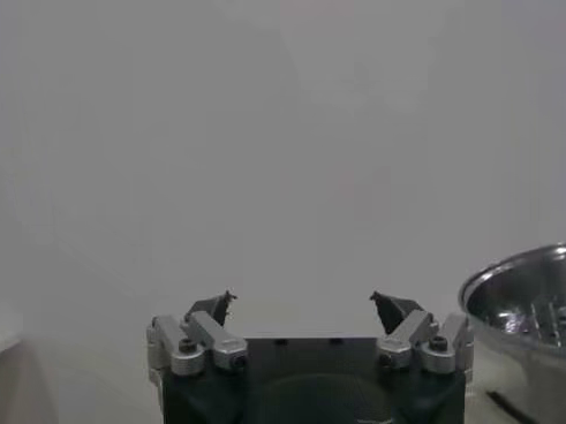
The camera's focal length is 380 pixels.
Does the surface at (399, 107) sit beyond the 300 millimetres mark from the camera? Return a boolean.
true
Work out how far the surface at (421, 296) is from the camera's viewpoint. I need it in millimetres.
614 millimetres
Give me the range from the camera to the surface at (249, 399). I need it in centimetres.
13.2 centimetres
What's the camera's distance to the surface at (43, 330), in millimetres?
621 millimetres
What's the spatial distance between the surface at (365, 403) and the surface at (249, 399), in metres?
0.040 metres
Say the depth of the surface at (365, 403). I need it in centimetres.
12.9 centimetres
